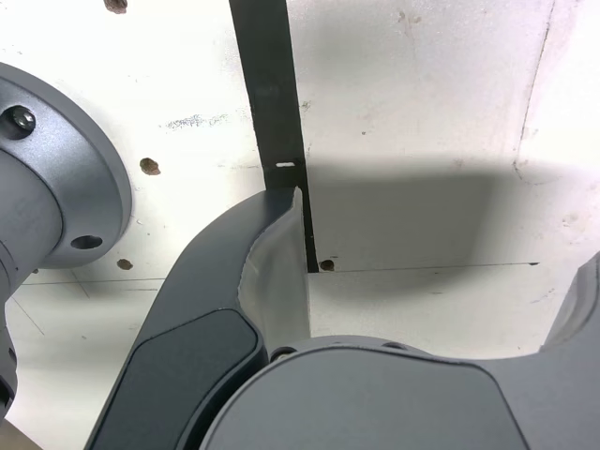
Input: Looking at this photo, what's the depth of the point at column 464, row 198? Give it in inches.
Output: 6.8
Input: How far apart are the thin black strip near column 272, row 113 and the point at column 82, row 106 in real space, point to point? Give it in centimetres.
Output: 8.0
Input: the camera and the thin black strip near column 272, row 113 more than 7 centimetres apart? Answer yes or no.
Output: Yes
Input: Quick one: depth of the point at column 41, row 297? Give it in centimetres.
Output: 22.8
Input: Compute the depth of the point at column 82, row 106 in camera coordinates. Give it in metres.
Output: 0.152
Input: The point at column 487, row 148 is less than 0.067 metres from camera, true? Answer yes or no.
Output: No
